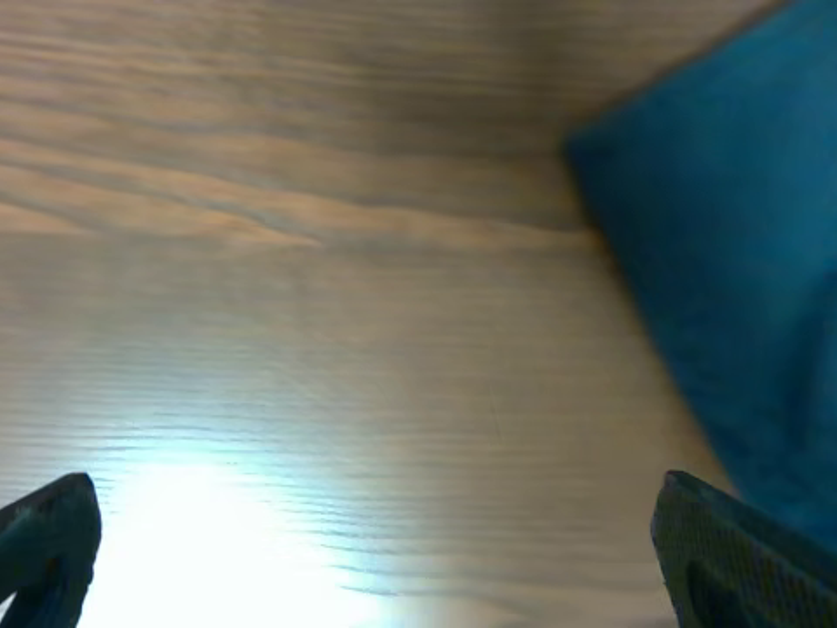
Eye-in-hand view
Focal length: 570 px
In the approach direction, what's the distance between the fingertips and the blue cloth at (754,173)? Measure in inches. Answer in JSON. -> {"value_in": 8.3}
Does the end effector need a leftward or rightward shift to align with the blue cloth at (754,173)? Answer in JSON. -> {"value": "right"}
